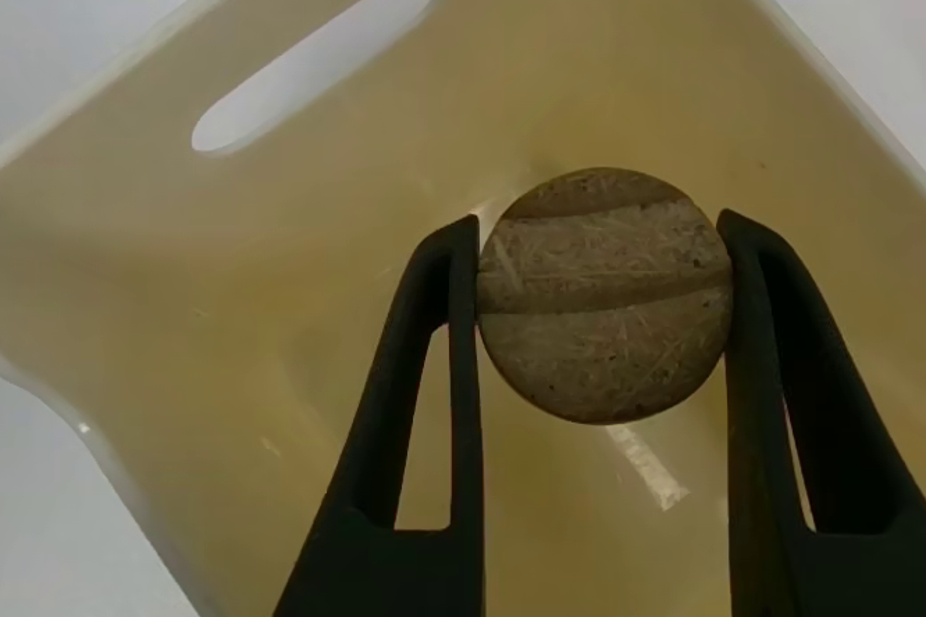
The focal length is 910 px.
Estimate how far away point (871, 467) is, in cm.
8.5
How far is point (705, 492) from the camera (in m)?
0.213
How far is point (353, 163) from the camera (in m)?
0.165
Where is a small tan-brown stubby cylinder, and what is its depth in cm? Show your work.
Position in the image: (606, 270)
Edges: (604, 168), (604, 423)
Size in pixels = 423 - 168 = 255 px
True size ≈ 3.1 cm
Distance from the camera = focal length · true size / size in pixels = 910 · 3.1 / 255 = 11.1 cm
